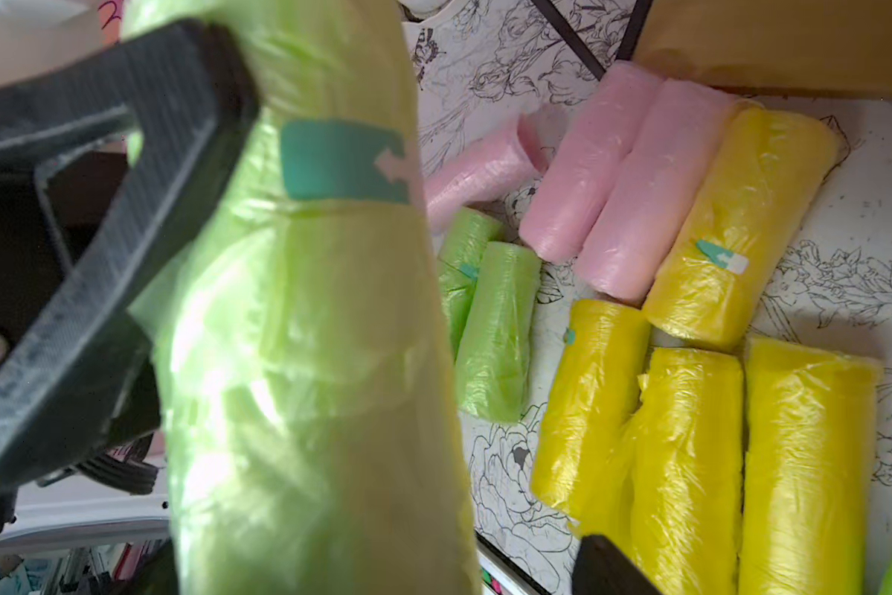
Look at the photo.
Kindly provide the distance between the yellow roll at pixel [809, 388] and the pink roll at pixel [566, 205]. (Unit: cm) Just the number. 18.2
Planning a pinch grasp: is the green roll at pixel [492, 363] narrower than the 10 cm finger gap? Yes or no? yes
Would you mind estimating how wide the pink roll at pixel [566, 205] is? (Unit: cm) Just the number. 4.6
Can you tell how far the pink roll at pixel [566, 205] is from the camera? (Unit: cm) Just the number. 38.3
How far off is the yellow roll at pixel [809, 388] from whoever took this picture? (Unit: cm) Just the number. 25.6
